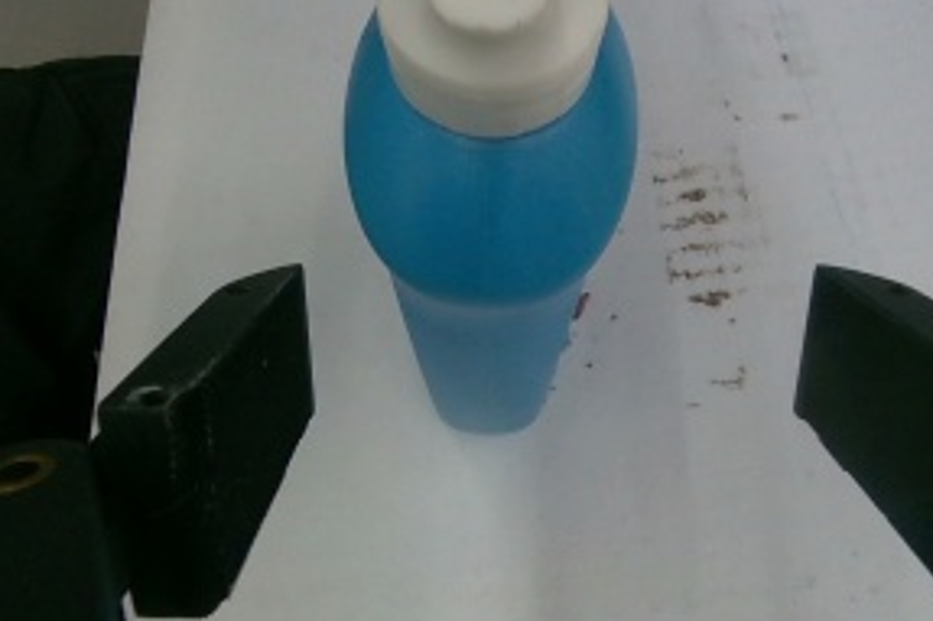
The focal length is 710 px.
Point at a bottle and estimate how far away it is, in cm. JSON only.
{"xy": [489, 141], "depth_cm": 10.3}
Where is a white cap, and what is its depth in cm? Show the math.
Position in the image: (492, 1)
Endpoints: (381, 21), (606, 21)
Span in the image = 606 - 381 = 225 px
Actual span ≈ 3.0 cm
Depth = focal length · actual span / span in the image = 710 · 3.0 / 225 = 9.5 cm
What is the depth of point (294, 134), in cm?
30.6
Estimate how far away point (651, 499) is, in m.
0.25
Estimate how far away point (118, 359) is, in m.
0.27
